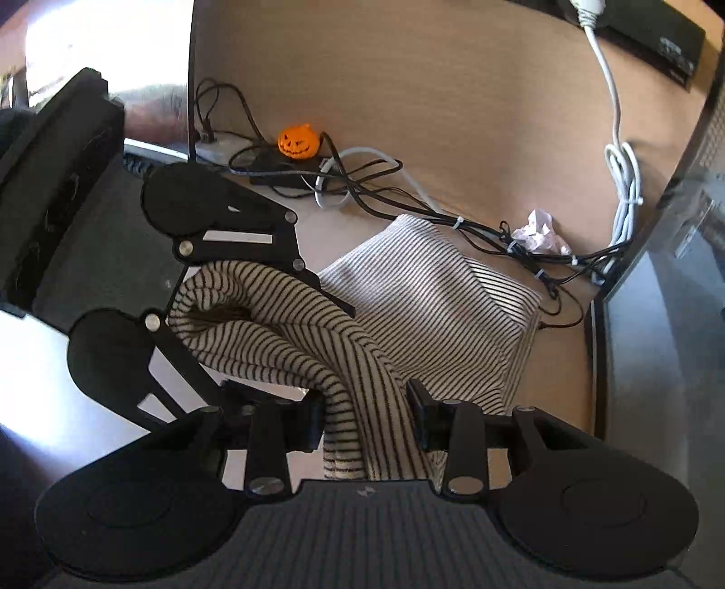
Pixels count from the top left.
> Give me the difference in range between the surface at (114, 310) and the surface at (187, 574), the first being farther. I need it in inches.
3.6
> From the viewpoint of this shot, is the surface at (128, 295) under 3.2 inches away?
no
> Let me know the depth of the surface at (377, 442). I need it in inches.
4.6
